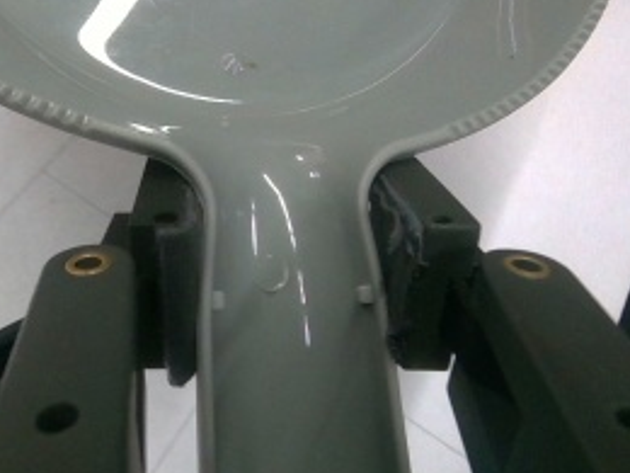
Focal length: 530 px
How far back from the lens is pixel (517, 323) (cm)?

6.9

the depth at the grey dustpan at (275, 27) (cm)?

11.5

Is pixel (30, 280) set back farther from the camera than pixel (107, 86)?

yes

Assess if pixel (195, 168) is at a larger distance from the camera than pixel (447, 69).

no

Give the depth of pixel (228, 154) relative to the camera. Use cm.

9.6

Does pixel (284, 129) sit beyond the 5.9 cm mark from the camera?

yes

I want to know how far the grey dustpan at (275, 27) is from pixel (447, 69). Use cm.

3.8

